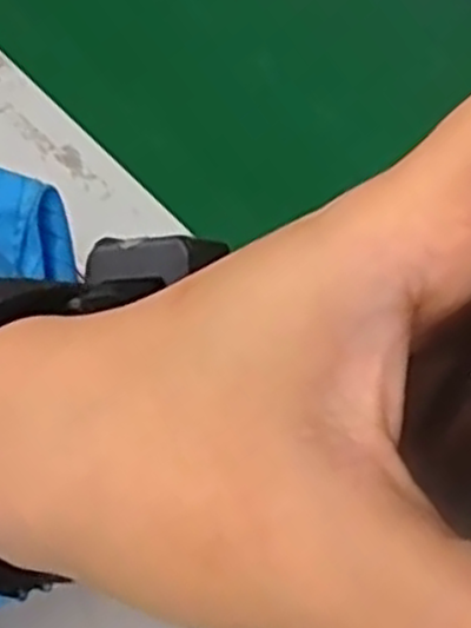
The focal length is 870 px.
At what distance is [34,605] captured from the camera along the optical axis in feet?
0.91

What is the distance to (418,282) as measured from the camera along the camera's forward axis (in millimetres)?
108

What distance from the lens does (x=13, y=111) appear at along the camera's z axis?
0.36 m

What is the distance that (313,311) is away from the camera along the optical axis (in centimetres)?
11.2

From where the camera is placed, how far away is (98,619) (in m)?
0.27

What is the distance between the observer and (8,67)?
36.9 cm

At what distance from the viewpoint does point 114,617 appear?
0.27 meters
